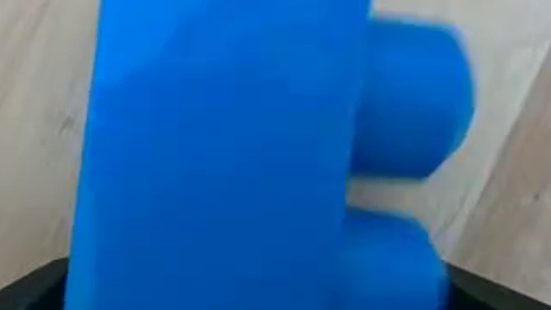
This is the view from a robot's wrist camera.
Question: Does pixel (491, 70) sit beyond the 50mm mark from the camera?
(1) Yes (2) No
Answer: 1

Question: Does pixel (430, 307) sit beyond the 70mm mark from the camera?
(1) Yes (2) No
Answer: 1

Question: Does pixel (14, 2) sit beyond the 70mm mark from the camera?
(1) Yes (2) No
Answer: 1

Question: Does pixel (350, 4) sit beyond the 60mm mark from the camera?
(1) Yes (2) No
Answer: 1

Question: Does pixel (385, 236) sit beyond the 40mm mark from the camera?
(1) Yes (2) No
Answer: 1

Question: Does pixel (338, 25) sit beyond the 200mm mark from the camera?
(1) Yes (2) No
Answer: 2

